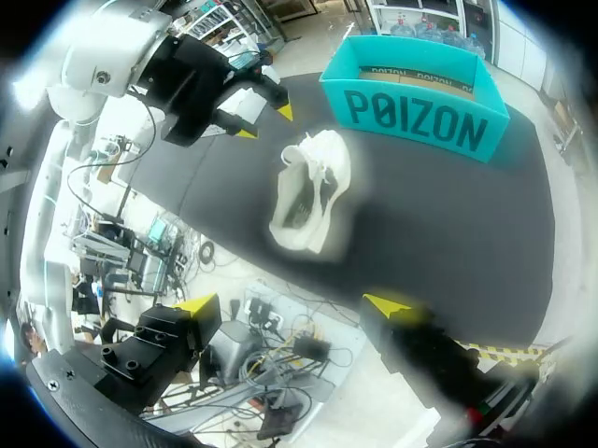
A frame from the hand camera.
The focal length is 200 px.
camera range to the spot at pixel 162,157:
98.6 cm
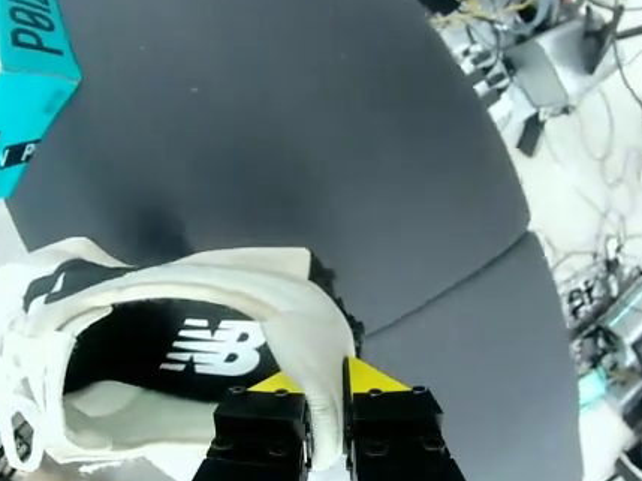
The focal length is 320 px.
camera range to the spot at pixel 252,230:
35.8 cm
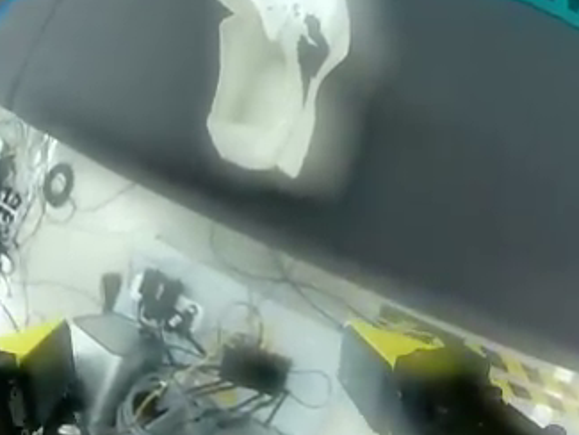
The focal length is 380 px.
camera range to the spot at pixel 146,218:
131.5 cm
